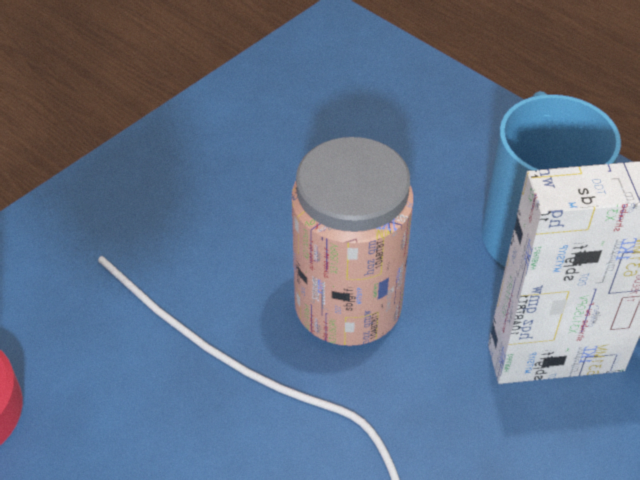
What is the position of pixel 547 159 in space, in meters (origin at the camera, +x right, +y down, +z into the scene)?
(0.176, -0.062, 0.798)

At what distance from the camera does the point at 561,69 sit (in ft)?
6.24

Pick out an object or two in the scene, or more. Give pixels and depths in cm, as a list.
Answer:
- jar [350, 239]: 64.7 cm

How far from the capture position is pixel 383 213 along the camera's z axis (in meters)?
0.64

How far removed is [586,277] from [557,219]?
6.5cm

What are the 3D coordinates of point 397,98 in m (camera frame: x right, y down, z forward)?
(0.068, -0.125, 0.909)

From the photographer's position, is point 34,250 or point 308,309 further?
point 34,250

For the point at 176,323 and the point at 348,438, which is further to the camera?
the point at 176,323

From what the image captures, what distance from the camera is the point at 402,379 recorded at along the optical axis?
0.72 meters

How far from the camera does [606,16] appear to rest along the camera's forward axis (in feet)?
6.57

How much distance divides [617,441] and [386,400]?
15.7 centimetres

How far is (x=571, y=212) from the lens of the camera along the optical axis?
0.58m

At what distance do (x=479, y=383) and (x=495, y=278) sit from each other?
0.10 m

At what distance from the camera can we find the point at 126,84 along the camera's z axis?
1875 millimetres

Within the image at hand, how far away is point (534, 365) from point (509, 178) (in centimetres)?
13.1

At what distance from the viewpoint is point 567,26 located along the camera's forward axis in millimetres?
1983

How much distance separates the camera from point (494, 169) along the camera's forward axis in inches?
29.52

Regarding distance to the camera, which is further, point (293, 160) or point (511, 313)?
point (293, 160)
